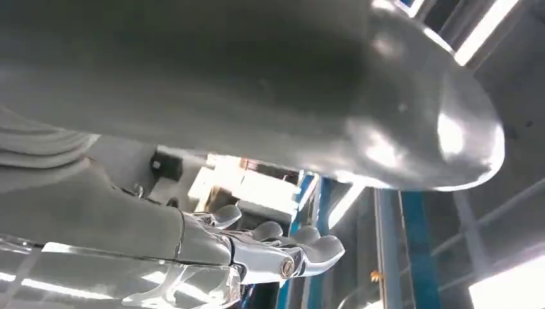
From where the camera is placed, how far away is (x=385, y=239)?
249.3 centimetres

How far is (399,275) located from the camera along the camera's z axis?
2.328 meters

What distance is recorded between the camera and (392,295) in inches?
87.84
